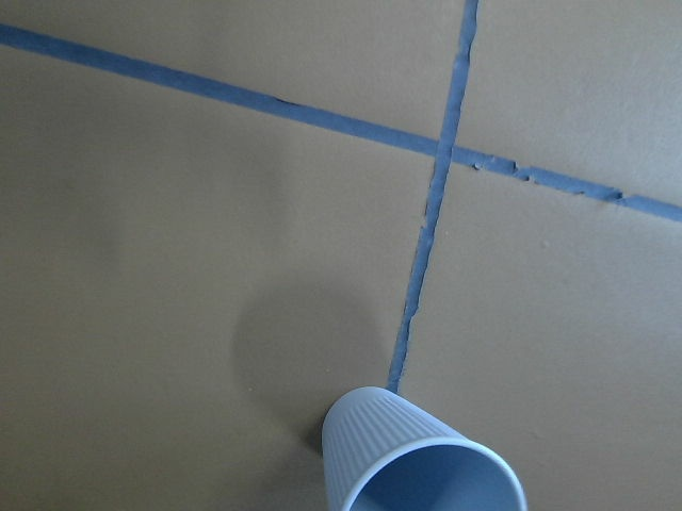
Give me the depth of the spot at column 470, row 376. Report lengths in inches. 12.3 inches
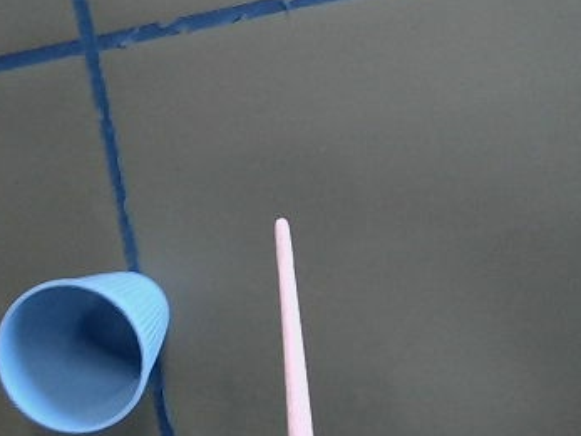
Give me the depth of the spot at column 375, row 352. Report lengths in inches. 19.5 inches
